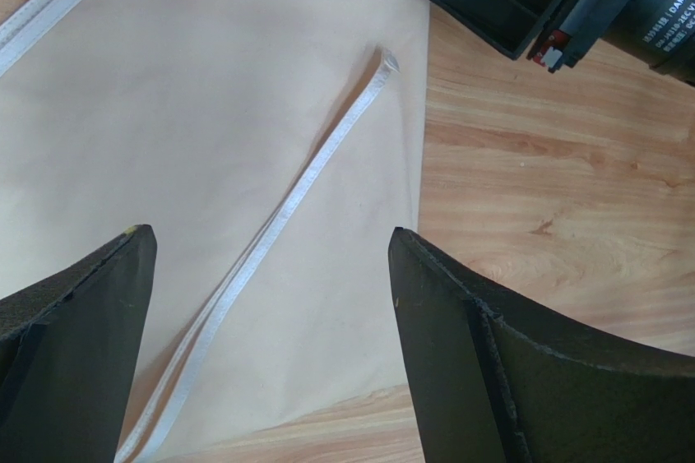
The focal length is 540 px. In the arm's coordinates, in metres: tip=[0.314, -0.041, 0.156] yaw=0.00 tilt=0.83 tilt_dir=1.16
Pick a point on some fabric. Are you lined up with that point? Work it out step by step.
Fabric: at (151, 122)
Going straight down, the gripper lands at: (161, 172)
Gap right in the image ~ -0.005 m
Gap up in the image ~ 0.026 m
Image right, in the arm's axes = (cos(yaw), sin(yaw)) = (cos(0.00), sin(0.00)) = (1.000, 0.000)
Image up, in the arm's axes = (-sin(yaw), cos(yaw)) = (0.000, 1.000)
Move = gap right * image right + gap up * image up = -0.005 * (1.000, 0.000) + 0.026 * (0.000, 1.000) = (-0.005, 0.026) m
New position = tip + move = (0.314, -0.041) + (-0.005, 0.026) = (0.309, -0.015) m
Distance to move = sqrt((-0.005)**2 + 0.026**2) = 0.026 m
Lined up (within 0.02 m)? 0.026 >= 0.02, so no
